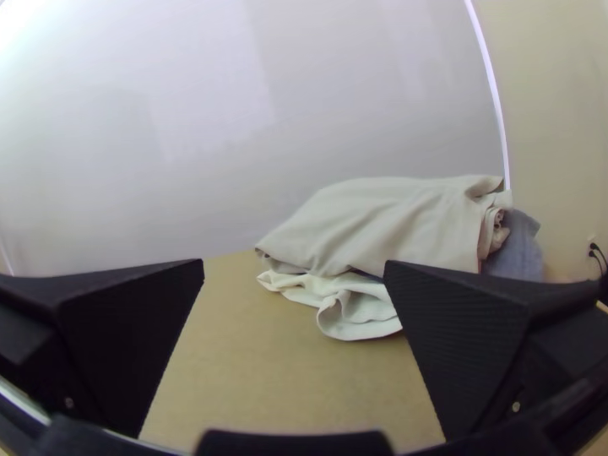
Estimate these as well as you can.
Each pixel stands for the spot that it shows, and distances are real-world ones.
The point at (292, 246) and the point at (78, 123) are 28.5 in apart.
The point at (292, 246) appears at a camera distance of 14.2 in.
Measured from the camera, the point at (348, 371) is 9.2 in away.
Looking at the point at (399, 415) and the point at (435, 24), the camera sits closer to the point at (399, 415).
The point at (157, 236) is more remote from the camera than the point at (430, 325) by 24.7 in.
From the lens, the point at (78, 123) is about 23.3 in away.
